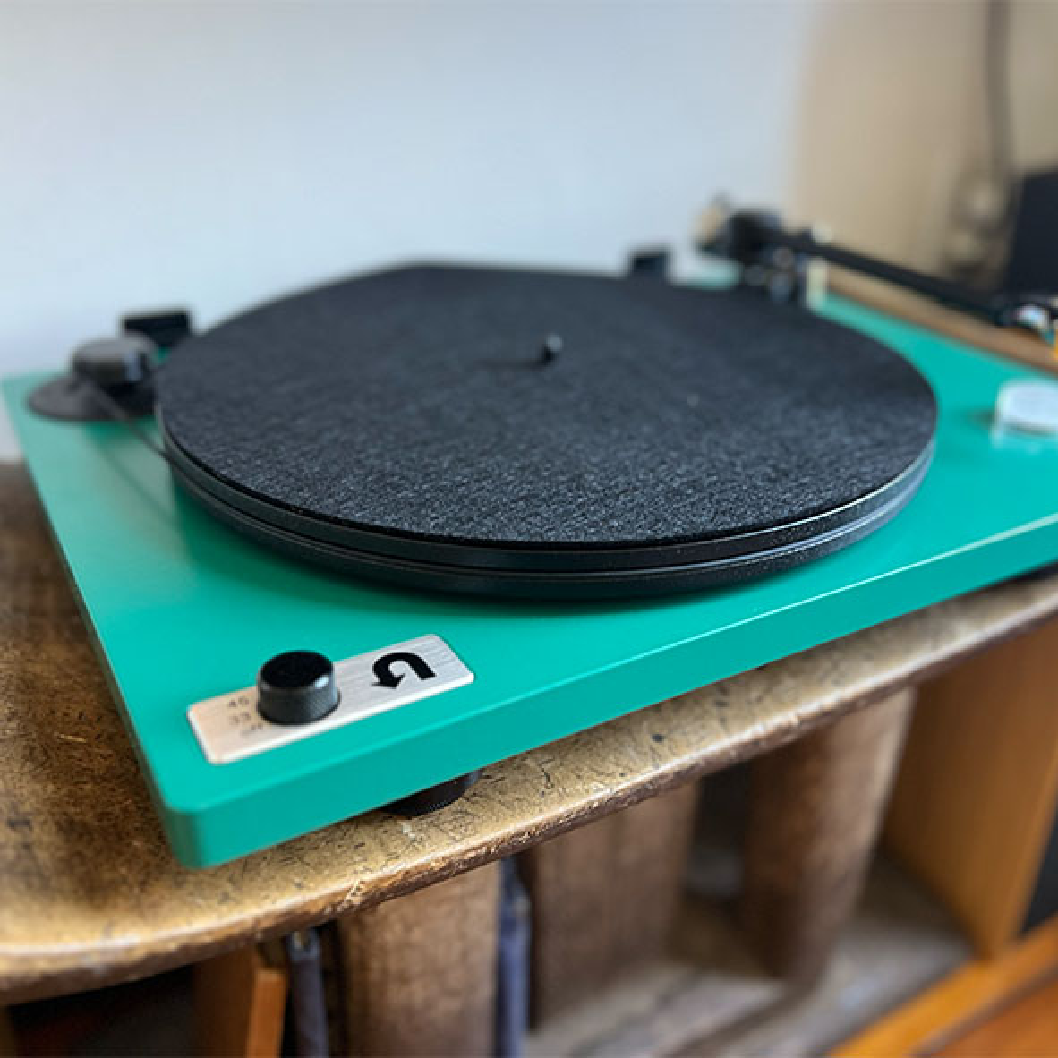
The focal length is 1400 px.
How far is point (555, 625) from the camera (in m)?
0.474
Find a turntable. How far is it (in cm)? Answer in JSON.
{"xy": [532, 514], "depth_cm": 48.1}
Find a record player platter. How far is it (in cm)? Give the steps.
Pixel: (543, 428)
Endpoints: (162, 418), (930, 444)
Size in pixels = sqrt((930 - 162)^2 + (444 - 418)^2) = 768 px
True size ≈ 29.8 cm
Distance from the camera = focal length * true size / size in pixels = 1400 * 29.8 / 768 = 54.3 cm
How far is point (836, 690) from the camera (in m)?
0.550
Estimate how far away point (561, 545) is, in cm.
46.5
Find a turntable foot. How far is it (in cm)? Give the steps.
Pixel: (432, 797)
Endpoints: (391, 813), (480, 772)
Size in pixels = sqrt((480 - 391)^2 + (813 - 772)^2) = 98 px
True size ≈ 3.3 cm
Distance from the camera = focal length * true size / size in pixels = 1400 * 3.3 / 98 = 47.1 cm
